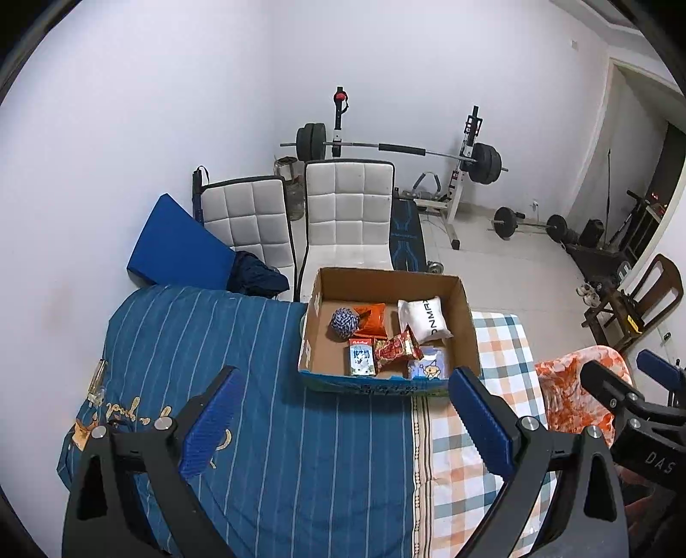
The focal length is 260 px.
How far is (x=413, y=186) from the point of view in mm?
2186

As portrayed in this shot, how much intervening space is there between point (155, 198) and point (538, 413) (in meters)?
1.34

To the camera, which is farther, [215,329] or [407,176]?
[407,176]

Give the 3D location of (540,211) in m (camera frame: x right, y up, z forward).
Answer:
(2.159, 0.872, 2.228)

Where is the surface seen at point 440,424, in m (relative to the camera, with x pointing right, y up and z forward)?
(0.206, -0.283, 0.484)

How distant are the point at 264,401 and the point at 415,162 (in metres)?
2.15

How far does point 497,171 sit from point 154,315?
2.15 metres

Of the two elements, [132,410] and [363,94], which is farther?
[363,94]

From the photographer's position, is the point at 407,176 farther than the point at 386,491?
Yes

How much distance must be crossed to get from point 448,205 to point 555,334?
1.43 m

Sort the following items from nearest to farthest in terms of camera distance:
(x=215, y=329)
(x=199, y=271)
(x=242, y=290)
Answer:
1. (x=215, y=329)
2. (x=199, y=271)
3. (x=242, y=290)

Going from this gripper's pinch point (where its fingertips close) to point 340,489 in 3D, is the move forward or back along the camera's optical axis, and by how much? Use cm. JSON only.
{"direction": "forward", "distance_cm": 26.7}

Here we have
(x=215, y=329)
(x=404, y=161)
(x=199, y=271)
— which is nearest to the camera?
(x=215, y=329)

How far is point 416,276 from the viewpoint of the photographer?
604 mm

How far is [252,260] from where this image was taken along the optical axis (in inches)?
44.20

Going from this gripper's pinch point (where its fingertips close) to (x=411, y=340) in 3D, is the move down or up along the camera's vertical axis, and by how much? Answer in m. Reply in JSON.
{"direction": "down", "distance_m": 0.069}

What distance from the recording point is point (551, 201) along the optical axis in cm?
209.5

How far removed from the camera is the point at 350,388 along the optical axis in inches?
19.49

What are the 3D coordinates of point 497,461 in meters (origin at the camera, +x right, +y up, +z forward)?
(0.053, -0.059, 0.065)

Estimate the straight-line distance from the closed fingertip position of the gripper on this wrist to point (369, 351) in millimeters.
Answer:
435

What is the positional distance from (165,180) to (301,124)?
150.3 centimetres

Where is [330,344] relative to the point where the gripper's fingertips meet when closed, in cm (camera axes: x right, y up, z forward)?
(-3.1, -8.9, 47.7)

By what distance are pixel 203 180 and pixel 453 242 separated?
1.84 m

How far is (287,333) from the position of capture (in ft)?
2.05

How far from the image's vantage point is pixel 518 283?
179.0 centimetres

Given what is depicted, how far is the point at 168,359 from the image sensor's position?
53.7 centimetres

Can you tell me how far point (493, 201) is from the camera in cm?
226.0
